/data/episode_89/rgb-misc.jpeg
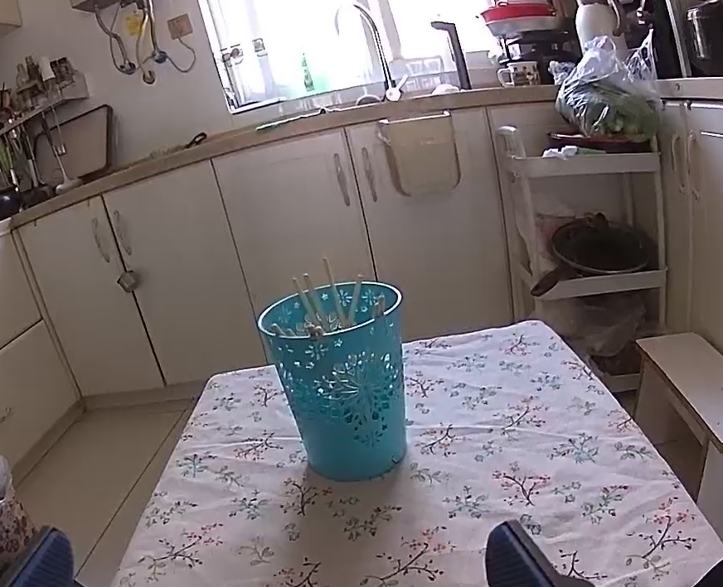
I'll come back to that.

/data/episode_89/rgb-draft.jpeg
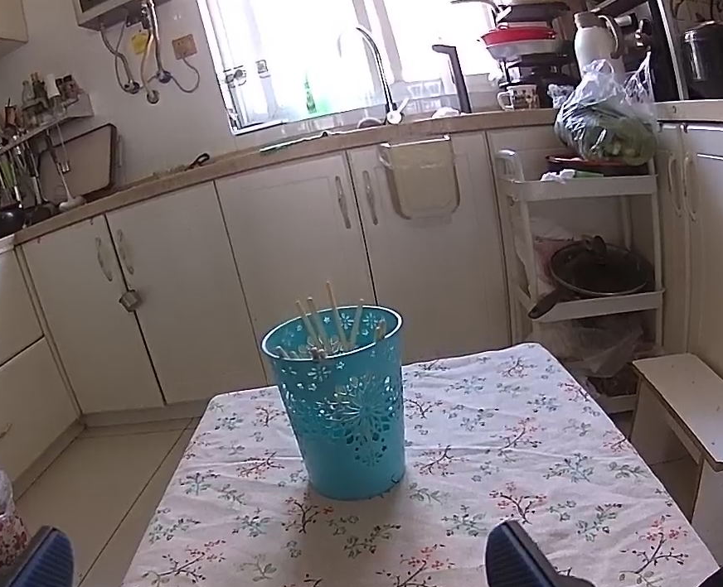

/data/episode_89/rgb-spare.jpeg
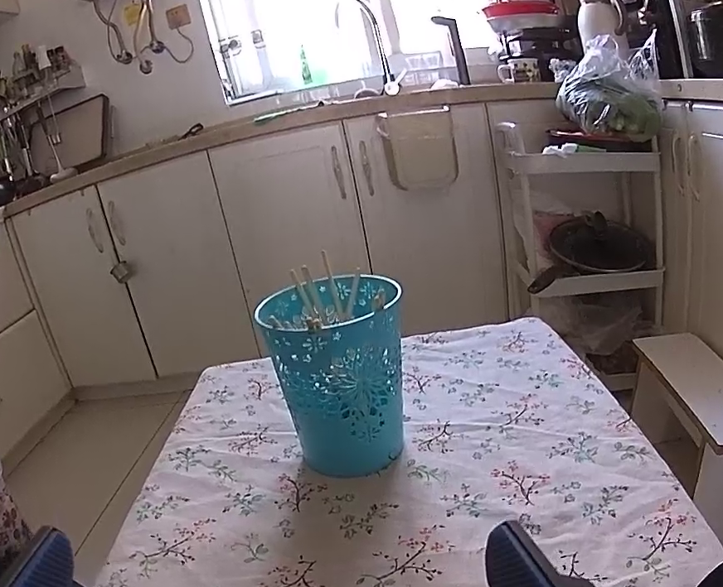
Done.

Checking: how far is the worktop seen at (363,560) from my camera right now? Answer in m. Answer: Approximately 0.34 meters.
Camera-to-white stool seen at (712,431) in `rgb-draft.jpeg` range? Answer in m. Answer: Approximately 0.68 meters.
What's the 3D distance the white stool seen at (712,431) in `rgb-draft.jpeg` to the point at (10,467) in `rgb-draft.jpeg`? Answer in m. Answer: Approximately 1.75 meters.
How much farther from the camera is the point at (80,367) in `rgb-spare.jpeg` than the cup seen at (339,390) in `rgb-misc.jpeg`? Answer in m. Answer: 1.13 meters.
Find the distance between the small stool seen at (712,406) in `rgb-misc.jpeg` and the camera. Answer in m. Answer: Approximately 0.70 meters.
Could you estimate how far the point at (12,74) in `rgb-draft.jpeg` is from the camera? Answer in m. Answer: Approximately 1.71 meters.
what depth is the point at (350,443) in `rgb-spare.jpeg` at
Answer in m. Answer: Approximately 0.43 meters.
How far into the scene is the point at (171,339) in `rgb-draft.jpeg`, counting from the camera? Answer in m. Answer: Approximately 1.48 meters.
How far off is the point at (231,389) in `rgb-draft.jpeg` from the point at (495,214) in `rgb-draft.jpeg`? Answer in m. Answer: Approximately 0.94 meters.
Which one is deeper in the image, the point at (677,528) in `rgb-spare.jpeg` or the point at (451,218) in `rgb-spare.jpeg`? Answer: The point at (451,218) in `rgb-spare.jpeg`.
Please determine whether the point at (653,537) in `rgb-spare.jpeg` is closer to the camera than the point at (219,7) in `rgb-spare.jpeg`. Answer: Yes.
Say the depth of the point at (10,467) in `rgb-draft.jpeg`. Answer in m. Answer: Approximately 1.19 meters.
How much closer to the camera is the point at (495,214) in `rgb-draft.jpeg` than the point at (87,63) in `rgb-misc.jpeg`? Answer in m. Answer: 0.38 meters.
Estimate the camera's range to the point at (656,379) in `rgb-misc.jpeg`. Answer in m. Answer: Approximately 0.90 meters.
